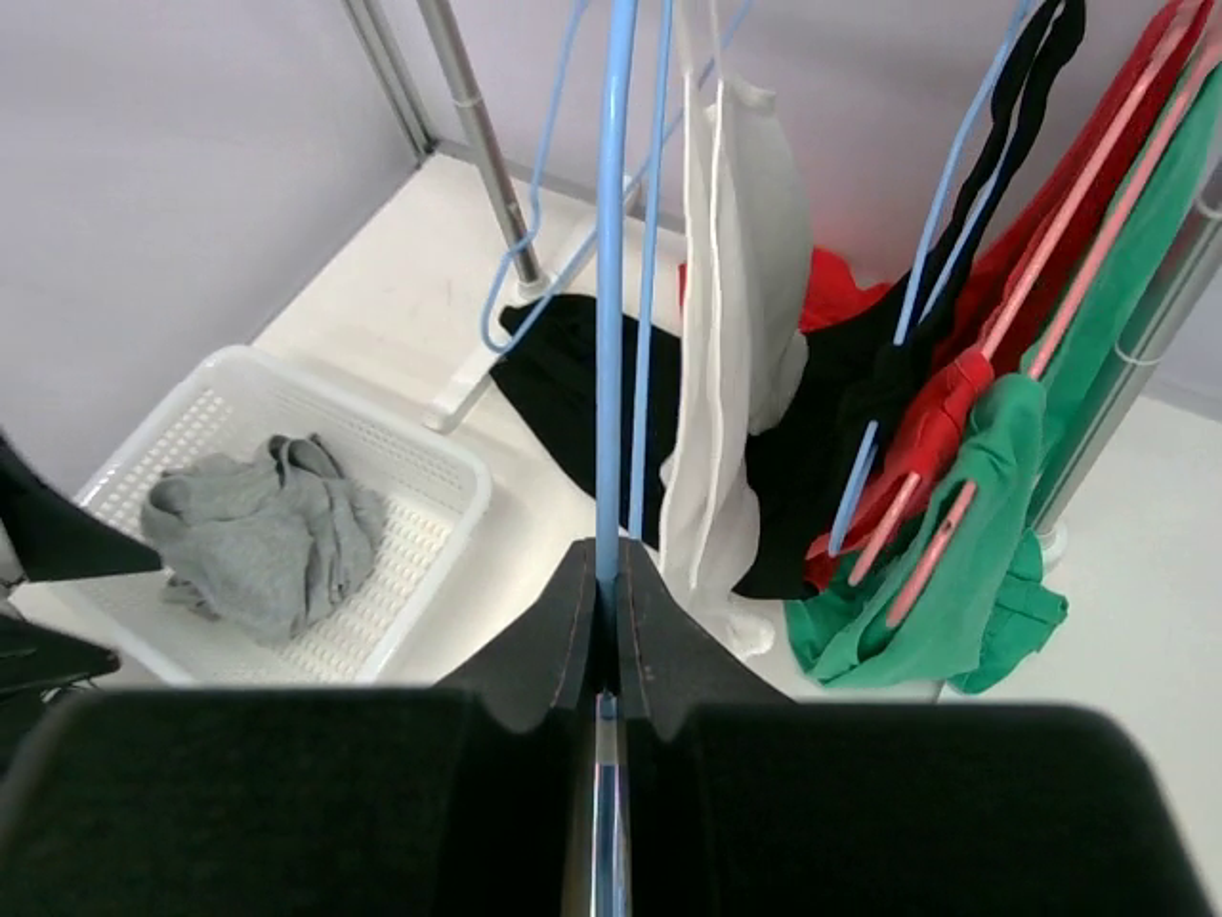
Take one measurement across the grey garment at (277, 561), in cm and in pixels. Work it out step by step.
Actual span: about 15.5 cm
Edge pixels: (245, 462), (300, 631)
Span in pixels = sqrt((300 - 245)^2 + (631 - 462)^2) = 178 px
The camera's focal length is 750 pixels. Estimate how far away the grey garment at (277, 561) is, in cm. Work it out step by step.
Depth = focal length * actual span / span in pixels = 750 * 15.5 / 178 = 65.3 cm
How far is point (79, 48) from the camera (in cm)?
65.5
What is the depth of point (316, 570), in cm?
65.0
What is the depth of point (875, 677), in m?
0.487
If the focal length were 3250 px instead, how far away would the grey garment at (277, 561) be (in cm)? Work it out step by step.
Depth = focal length * actual span / span in pixels = 3250 * 15.5 / 178 = 283.0 cm
